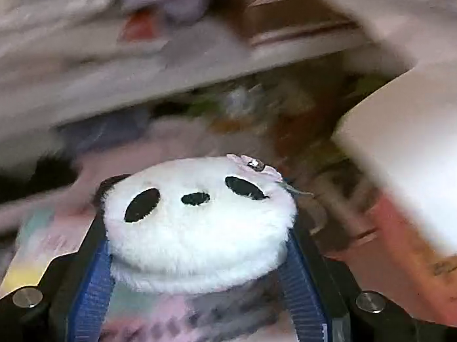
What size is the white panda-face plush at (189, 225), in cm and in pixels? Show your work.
Actual span ≈ 5.4 cm
Edge pixels: (107, 239), (296, 209)
Apparent span = sqrt((296 - 107)^2 + (239 - 209)^2) = 191 px
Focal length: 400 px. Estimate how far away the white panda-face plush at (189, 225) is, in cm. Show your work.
Depth = focal length * actual span / apparent span = 400 * 5.4 / 191 = 11.3 cm
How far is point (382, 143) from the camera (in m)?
0.190
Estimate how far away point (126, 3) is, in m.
0.348
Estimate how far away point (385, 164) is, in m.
0.177
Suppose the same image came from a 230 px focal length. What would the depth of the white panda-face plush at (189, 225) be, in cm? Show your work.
Depth = focal length * actual span / apparent span = 230 * 5.4 / 191 = 6.5 cm
